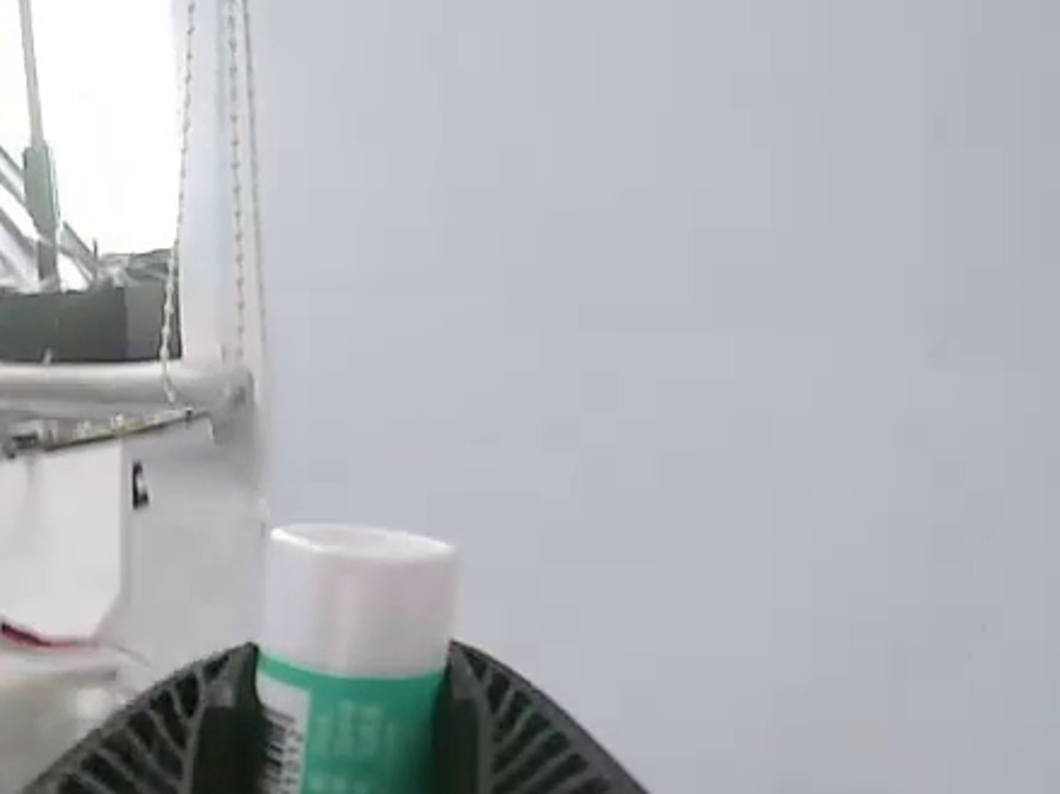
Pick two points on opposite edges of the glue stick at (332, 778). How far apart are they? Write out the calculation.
Actual size ≈ 1.8 cm
Edge pixels: (263, 771), (426, 789)
Size in pixels = √((426 − 263)² + (789 − 771)²) = 164 px
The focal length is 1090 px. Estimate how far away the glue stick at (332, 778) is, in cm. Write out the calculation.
Depth = focal length × actual size / size in pixels = 1090 × 1.8 / 164 = 12.0 cm
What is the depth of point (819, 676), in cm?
43.2
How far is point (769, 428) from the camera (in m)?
0.433
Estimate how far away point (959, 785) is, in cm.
40.3
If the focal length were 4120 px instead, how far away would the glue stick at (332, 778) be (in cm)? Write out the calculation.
Depth = focal length × actual size / size in pixels = 4120 × 1.8 / 164 = 45.2 cm
